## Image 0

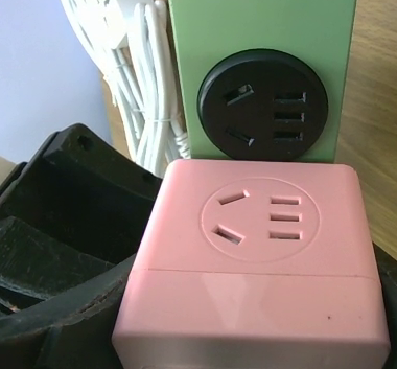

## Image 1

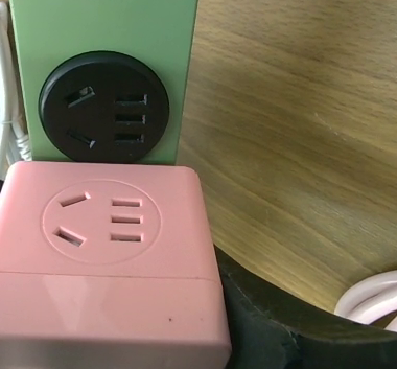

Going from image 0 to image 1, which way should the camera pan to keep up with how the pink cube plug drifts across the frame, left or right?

left

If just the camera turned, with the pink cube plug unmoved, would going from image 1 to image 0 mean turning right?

no

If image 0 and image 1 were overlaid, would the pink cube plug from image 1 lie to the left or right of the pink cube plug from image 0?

left

